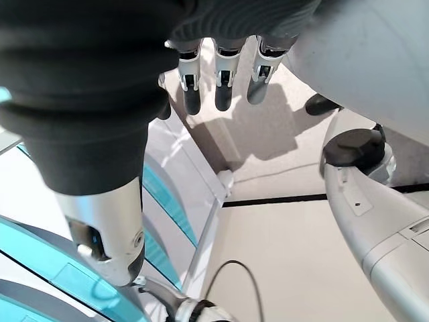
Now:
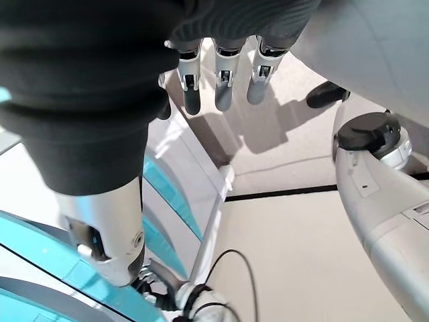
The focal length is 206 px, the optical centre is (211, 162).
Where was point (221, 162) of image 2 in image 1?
[220, 167]
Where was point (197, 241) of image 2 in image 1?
[192, 247]
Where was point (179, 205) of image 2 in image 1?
[174, 210]
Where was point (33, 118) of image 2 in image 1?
on the gripper
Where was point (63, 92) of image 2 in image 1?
on the gripper
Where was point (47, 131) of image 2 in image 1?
on the gripper
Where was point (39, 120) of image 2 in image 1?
on the gripper
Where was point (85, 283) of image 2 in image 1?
[74, 286]
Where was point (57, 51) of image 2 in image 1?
on the gripper
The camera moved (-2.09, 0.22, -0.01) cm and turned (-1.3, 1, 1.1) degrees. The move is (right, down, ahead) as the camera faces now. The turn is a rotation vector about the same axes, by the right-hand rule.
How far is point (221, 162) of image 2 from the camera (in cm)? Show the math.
In image 1: (220, 167)
Lens distortion: small
With the camera's turn undone = (220, 167) rotated by (1.3, -1, -1.1) degrees = (216, 162)
Parallax in x = 216 - 221 = -5 px, too small to triangulate
Depth ~ 99.7 cm
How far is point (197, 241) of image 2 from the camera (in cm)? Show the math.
In image 1: (192, 247)
Lens distortion: small
With the camera's turn undone = (192, 247) rotated by (1.3, -1, -1.1) degrees = (190, 242)
Parallax in x = 190 - 197 = -7 px, too small to triangulate
Depth ~ 64.8 cm
